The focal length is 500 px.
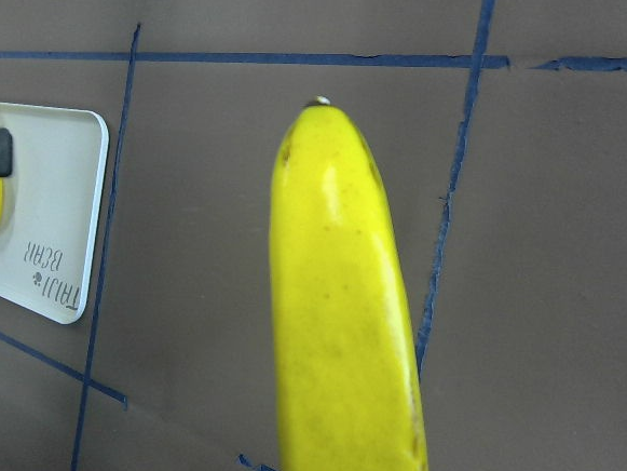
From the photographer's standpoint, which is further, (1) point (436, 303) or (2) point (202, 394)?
(2) point (202, 394)

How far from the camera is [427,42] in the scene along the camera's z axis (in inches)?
16.46

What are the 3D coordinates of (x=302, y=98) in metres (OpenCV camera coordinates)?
(-0.010, -0.130, 0.476)

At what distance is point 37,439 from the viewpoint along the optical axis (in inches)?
26.29

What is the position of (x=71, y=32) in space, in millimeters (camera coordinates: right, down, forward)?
(-315, -264, 648)

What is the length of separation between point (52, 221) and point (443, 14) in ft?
1.769

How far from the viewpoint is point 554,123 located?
0.371 metres

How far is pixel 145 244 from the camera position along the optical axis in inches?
22.64

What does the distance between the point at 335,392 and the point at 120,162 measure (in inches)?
21.61

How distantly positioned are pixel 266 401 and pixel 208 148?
0.876 feet

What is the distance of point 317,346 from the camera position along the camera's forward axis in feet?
0.399

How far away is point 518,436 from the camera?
37.9cm

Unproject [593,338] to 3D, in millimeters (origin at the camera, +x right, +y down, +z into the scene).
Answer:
(200, 74, 357)

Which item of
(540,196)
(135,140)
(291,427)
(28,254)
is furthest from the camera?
(28,254)

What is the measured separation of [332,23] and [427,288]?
25.7cm

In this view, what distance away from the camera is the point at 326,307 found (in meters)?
0.123

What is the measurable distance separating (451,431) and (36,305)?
558mm

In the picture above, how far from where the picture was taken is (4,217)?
2.334 ft

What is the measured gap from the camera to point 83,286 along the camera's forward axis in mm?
619

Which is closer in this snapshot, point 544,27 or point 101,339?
point 544,27

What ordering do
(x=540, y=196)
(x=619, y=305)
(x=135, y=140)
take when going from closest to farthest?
(x=619, y=305) → (x=540, y=196) → (x=135, y=140)

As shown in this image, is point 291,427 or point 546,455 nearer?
point 291,427

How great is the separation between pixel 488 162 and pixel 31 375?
64.3 cm
